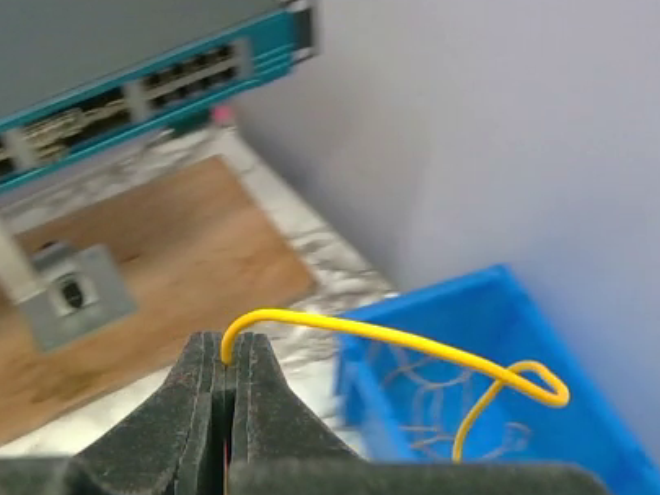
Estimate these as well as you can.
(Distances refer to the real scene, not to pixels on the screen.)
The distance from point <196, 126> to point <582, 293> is 500 mm.
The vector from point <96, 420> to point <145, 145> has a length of 359 mm.
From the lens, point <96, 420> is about 536 mm away.
